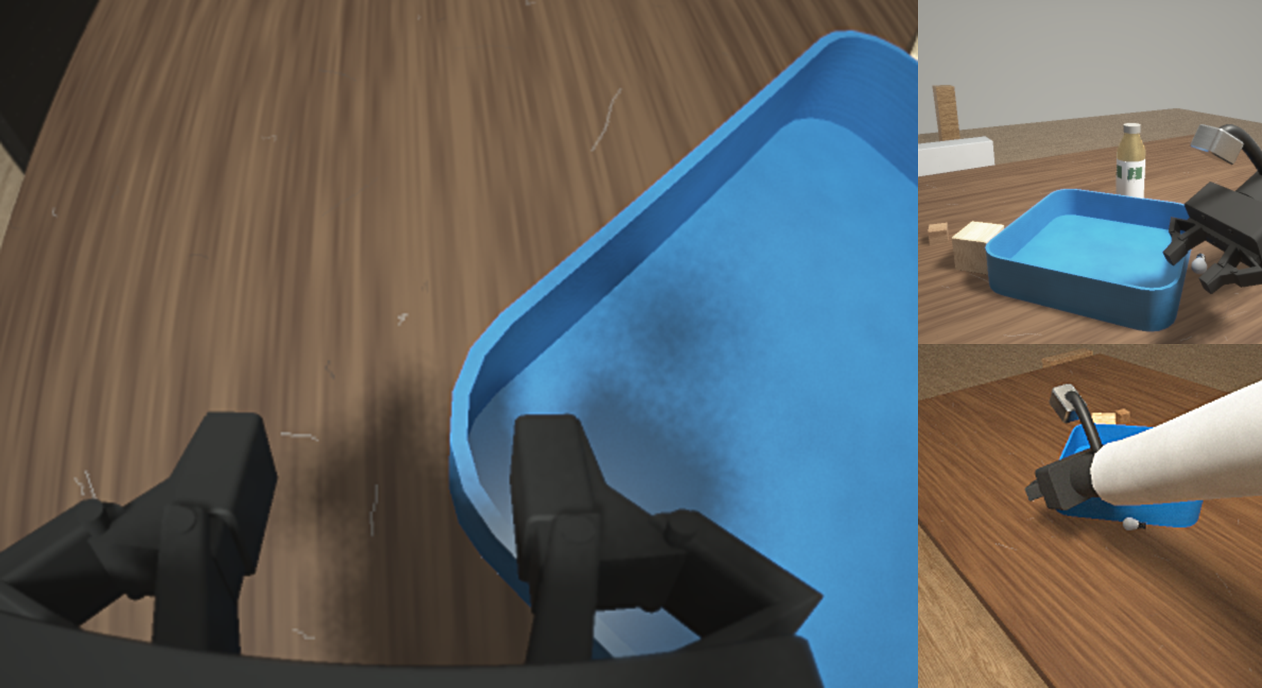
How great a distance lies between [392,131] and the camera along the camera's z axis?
0.750 feet

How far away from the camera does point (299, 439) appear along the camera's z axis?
182mm

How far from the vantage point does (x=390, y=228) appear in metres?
0.211

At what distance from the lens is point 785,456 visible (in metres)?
0.179

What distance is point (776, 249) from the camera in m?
0.208

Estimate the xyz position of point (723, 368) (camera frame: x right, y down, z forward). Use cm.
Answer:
(8.2, 0.8, 19.0)

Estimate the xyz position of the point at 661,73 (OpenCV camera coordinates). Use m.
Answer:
(0.086, -0.112, 0.246)

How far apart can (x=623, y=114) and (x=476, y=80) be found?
0.060 m

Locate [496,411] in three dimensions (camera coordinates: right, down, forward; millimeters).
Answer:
(10, 19, 184)

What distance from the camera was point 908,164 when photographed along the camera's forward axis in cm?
22.1

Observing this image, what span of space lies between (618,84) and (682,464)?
15.2 cm

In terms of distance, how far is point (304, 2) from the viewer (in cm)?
26.1

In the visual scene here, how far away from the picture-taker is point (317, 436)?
0.183 metres

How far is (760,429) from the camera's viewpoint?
182 millimetres

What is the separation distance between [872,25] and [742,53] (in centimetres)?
10.6
